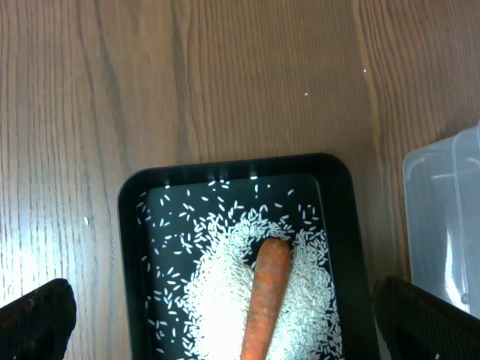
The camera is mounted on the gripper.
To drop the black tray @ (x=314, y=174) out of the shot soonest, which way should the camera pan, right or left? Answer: left
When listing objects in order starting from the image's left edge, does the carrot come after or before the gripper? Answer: after
